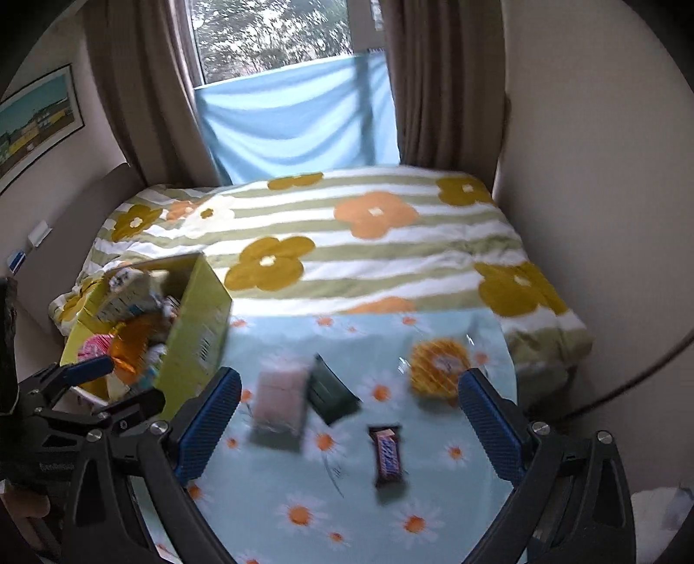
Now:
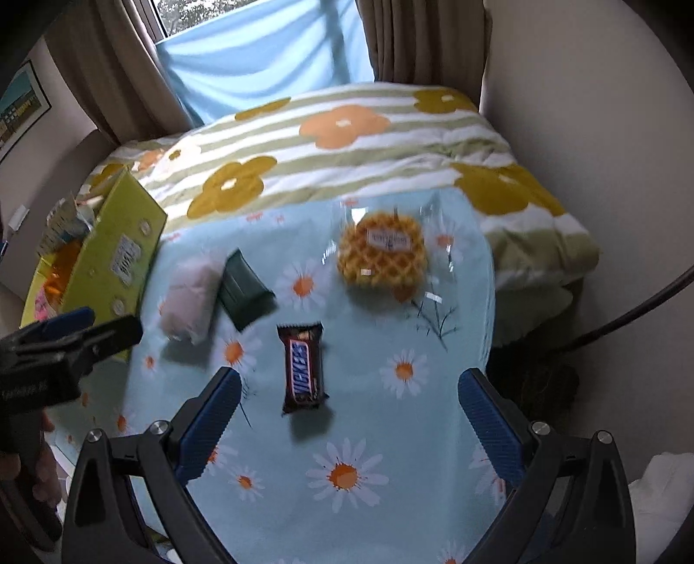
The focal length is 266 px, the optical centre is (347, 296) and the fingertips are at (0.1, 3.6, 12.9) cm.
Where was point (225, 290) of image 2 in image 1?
[314, 392]
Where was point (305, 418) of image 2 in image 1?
[388, 488]
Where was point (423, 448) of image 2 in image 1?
[468, 501]
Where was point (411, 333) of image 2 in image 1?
[460, 428]
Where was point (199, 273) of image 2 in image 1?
[293, 378]
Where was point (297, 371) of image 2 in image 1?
[386, 458]
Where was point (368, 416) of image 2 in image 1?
[432, 484]
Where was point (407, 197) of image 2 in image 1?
[453, 318]
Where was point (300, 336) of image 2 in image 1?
[385, 433]
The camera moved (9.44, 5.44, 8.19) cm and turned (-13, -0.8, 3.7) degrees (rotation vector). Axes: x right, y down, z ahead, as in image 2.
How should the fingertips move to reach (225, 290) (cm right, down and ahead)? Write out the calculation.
In image 1: (314, 392)
Lens distortion: too large to triangulate
Depth: about 25.5 cm
Right of the camera: about -12.5 cm
Down from the camera: about -0.6 cm
From the fingertips = (right, down, depth) - fingertips = (-12.5, -0.6, 25.5) - (0.1, 3.6, 12.9) = (-12.6, -4.2, 12.6) cm
Is that point where the fingertips would close? no
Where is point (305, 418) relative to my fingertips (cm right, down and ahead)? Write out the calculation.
In image 1: (388, 488)
Lens distortion: too large to triangulate
Depth: about 19.7 cm
Right of the camera: about -3.4 cm
Down from the camera: about 9.8 cm
From the fingertips = (right, down, depth) - fingertips = (-3.4, 9.8, 19.7) - (0.1, 3.6, 12.9) = (-3.5, 6.2, 6.8) cm
Is that point where the fingertips would close? no
